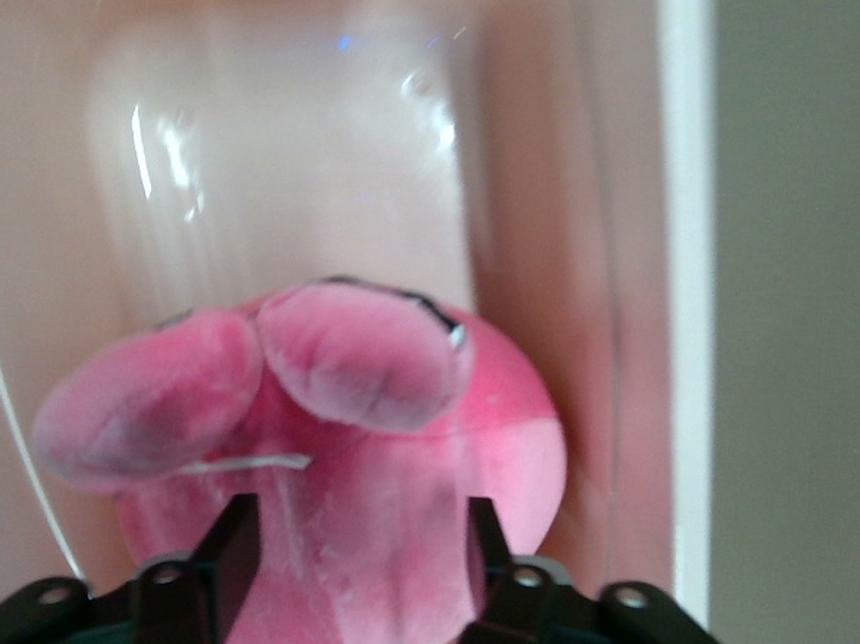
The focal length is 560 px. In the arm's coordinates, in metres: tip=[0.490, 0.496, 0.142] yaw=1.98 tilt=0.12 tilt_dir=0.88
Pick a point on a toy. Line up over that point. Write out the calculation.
Toy: pixel (371, 450)
Where the gripper would land: (366, 508)
Offset right in the picture ≈ 0.002 m
Offset up in the picture ≈ 0.019 m
Picture right, in the arm's axes = (cos(yaw), sin(yaw)) = (cos(1.98), sin(1.98)) = (-0.398, 0.917)
Picture up, in the arm's axes = (-sin(yaw), cos(yaw)) = (-0.917, -0.398)
Move = offset right · picture right + offset up · picture up = 0.002 · (-0.398, 0.917) + 0.019 · (-0.917, -0.398) = (-0.018, -0.006) m
Goal = tip + move = (0.490, 0.496) + (-0.018, -0.006) = (0.472, 0.490) m
Distance to move = √((-0.018)² + (-0.006)²) = 0.019 m
Lined up before the move (within 0.02 m)? 0.019 < 0.02, so yes
